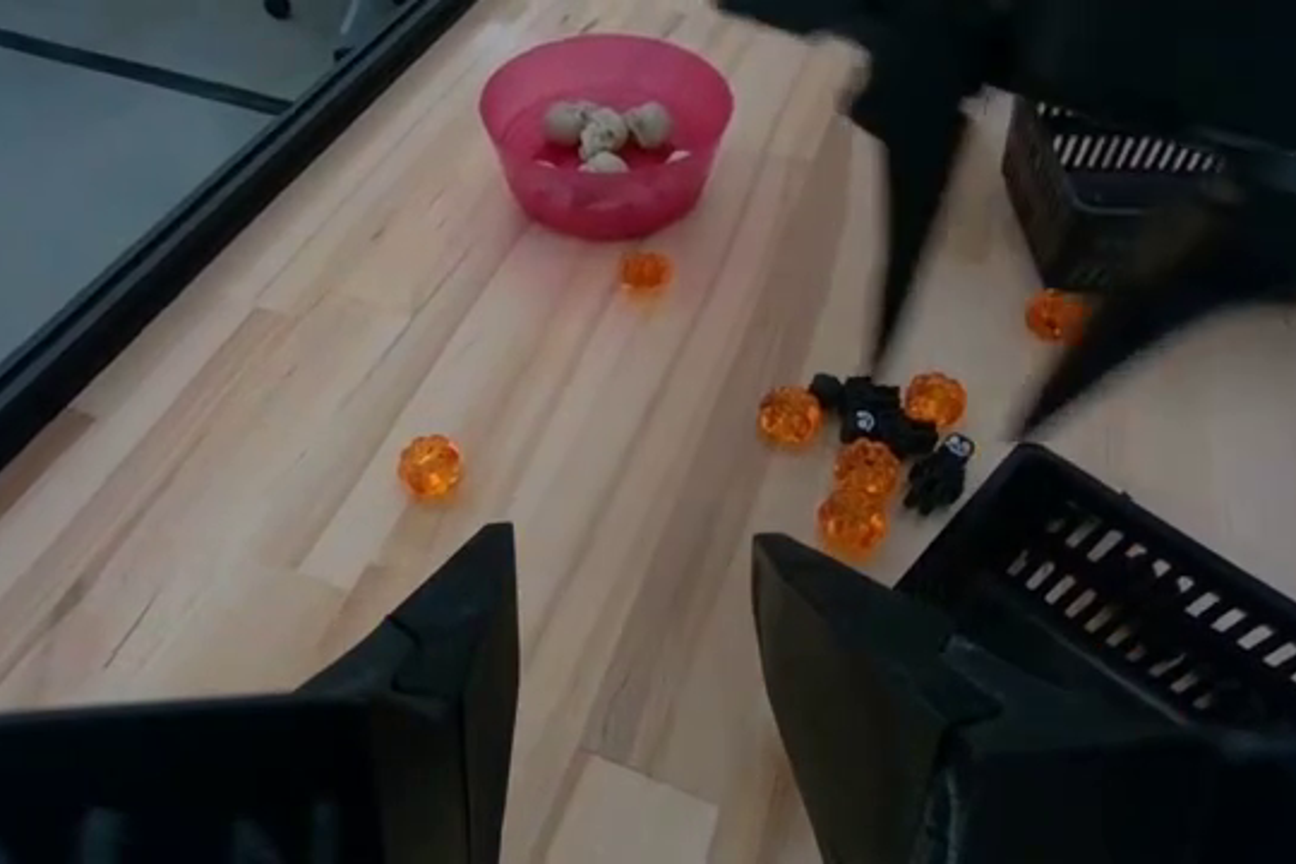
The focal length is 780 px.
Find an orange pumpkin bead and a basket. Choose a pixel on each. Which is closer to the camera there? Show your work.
Orange pumpkin bead: at (790, 409), depth ≈ 30.2 cm
Basket: at (1138, 620), depth ≈ 23.4 cm
Depths: 23.4 < 30.2
Closer: basket
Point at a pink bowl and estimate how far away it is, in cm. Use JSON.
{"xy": [610, 70], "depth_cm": 39.9}
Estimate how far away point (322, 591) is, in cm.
26.8
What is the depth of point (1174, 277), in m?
0.17
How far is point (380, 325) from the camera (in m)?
0.34
